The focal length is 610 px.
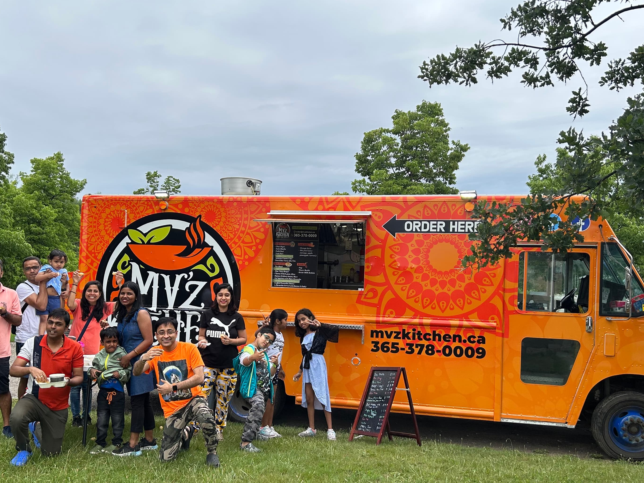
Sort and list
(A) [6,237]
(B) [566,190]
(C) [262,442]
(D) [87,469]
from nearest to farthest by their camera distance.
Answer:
(B) [566,190], (D) [87,469], (C) [262,442], (A) [6,237]

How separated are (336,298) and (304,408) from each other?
2.08 m

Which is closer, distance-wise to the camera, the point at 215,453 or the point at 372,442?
the point at 215,453

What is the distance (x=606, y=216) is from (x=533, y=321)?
1.93 meters

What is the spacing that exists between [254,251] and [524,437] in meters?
4.47

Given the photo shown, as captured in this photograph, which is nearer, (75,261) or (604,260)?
(604,260)

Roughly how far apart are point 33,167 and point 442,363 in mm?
24123

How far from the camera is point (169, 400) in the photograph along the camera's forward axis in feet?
19.2

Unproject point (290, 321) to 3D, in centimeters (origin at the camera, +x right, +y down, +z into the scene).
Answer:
(-42, 105, 784)

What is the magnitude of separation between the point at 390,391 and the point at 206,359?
2.18 m

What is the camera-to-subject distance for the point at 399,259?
7.72 metres

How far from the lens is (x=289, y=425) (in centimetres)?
827

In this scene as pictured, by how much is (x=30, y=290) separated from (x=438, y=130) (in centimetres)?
1979

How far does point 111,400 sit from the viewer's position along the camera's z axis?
6133 millimetres

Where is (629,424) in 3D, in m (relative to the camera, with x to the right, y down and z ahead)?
(3.56, 2.13, 7.07)

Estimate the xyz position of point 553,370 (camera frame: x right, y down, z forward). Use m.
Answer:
(2.73, 1.53, 7.19)

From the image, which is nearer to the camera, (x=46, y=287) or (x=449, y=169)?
(x=46, y=287)

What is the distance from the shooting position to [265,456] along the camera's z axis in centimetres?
610

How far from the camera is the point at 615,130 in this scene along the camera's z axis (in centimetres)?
384

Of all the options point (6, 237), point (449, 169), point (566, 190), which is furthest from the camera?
point (449, 169)

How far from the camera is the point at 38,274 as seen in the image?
23.6 feet

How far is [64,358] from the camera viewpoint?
593 cm

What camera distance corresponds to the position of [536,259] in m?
7.36
